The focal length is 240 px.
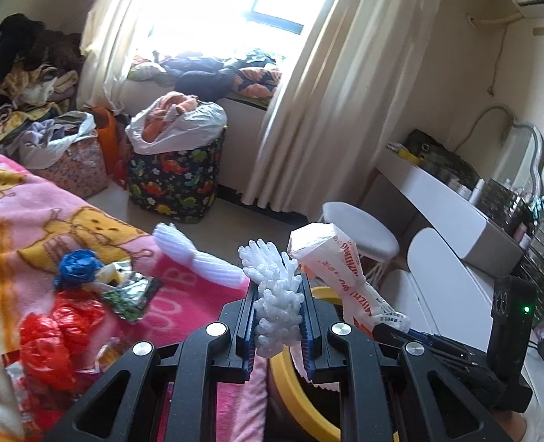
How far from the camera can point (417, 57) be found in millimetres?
927

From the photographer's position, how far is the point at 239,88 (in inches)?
48.94

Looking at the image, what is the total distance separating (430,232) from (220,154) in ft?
3.44

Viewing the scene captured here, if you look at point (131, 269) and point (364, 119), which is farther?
point (364, 119)

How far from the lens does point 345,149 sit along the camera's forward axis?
1.22 meters

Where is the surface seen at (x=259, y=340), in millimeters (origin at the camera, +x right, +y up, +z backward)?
(-5, -49, -90)

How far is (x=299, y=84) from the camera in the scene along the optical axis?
1067 millimetres

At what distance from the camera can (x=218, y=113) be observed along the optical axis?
1092mm

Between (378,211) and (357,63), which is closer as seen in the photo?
(357,63)

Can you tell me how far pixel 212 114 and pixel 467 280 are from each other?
119.2cm

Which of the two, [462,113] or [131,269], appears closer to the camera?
[131,269]

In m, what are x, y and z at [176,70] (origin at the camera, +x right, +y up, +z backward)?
(-0.604, 0.954, -1.218)

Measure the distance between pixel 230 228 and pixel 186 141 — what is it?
0.56m

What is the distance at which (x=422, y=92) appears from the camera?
1.07m

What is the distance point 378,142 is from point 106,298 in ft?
4.49

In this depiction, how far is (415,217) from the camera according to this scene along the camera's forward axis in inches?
54.51

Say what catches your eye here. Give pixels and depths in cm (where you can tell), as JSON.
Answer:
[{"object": "white foam net", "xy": [275, 291]}, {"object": "curtain", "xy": [314, 107], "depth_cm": 113.6}]

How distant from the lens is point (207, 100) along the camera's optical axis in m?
1.22
